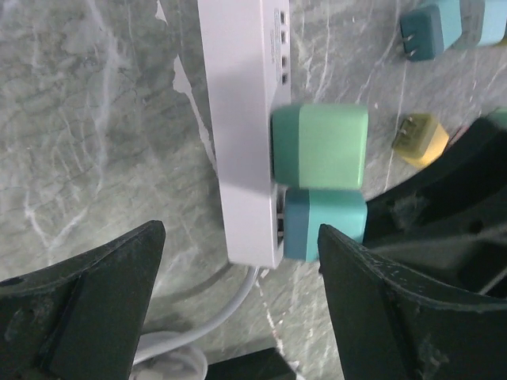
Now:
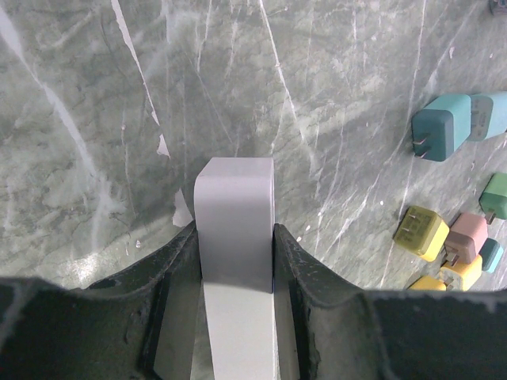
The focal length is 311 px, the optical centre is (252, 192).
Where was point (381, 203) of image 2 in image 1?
[375, 106]
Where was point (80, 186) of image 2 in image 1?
[91, 37]
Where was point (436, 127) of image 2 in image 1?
[423, 21]
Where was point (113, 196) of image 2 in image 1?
[120, 52]
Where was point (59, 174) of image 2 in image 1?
[74, 23]
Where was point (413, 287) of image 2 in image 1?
hidden
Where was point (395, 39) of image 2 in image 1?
out of view
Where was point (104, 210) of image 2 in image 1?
[112, 63]
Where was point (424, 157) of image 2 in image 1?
[414, 56]
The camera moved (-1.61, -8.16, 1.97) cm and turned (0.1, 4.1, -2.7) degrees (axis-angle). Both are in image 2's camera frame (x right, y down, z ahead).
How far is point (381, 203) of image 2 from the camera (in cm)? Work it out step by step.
Same point in image 1: (375, 106)
Lens distortion: small
Corrected for the turn = (375, 106) rotated by (-0.1, -4.1, 2.7) degrees = (354, 114)
Parallax in y = 114 - 203 = -89 px
Pixels from centre = 114 - 192 = -78 px
Depth = (focal length * move down - pixels from centre * move ahead) / parallax = (311 * (-8.16) - (-78) * 1.97) / (-89) = (-2537.76 - (-153.66)) / (-89) = -2384.1 / (-89) = 26.8 cm
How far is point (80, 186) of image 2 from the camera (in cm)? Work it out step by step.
Same point in image 1: (91, 37)
Lens distortion: small
Corrected for the turn = (91, 37) rotated by (-0.1, -4.1, 2.7) degrees = (70, 23)
Parallax in y = 23 - 186 = -163 px
Pixels from centre = 23 - 192 = -169 px
Depth = (focal length * move down - pixels from centre * move ahead) / parallax = (311 * (-8.16) - (-169) * 1.97) / (-163) = (-2537.76 - (-332.93)) / (-163) = -2204.83 / (-163) = 13.5 cm
